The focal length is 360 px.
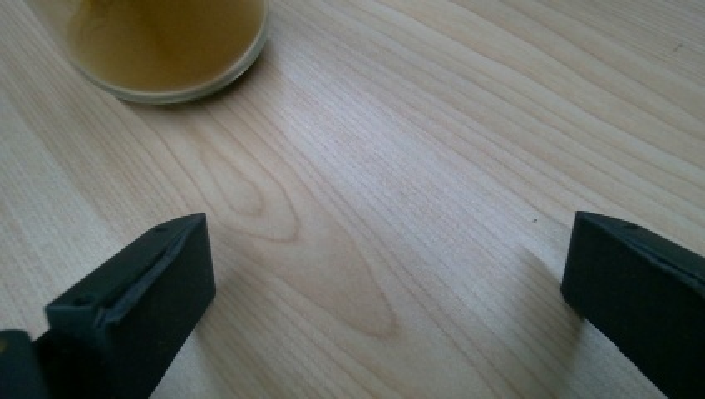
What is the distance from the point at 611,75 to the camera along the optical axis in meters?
0.15

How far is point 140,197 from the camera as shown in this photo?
0.13 m

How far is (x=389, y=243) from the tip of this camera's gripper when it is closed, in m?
0.01

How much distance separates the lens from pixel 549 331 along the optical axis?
10.9cm

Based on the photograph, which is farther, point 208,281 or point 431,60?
point 431,60

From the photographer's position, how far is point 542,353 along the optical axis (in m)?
0.11

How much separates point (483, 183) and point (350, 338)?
7.2cm

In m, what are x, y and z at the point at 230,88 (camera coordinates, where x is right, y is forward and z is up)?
(-0.051, 0.152, 0.046)

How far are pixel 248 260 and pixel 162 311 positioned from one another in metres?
0.05

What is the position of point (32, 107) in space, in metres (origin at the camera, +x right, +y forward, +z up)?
(-0.132, 0.149, 0.038)

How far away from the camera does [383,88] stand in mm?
152

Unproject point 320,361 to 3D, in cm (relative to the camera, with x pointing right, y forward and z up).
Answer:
(-0.9, 10.5, -4.8)

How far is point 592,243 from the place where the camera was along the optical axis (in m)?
0.08

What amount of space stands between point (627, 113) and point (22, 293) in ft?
0.75

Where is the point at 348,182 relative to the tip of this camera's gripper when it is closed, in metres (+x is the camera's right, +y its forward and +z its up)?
(-0.010, 0.020, 0.013)

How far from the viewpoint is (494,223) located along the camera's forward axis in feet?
0.41

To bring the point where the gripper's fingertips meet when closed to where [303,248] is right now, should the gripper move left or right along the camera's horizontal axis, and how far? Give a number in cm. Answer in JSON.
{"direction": "left", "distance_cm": 2.5}

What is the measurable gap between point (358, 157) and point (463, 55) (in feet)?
0.23

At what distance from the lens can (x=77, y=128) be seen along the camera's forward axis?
143mm

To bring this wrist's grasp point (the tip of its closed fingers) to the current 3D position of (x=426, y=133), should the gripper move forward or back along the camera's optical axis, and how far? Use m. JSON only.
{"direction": "forward", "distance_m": 0.029}

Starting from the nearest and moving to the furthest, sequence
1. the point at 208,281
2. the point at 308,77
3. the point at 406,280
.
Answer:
the point at 208,281
the point at 406,280
the point at 308,77

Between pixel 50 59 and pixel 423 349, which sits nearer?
pixel 423 349

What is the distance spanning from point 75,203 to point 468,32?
0.18 metres

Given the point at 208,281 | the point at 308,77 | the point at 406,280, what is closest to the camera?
the point at 208,281

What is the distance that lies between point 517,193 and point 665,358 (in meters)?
0.07

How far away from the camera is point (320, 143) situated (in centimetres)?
13.9

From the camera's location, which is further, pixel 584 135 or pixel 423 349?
pixel 584 135
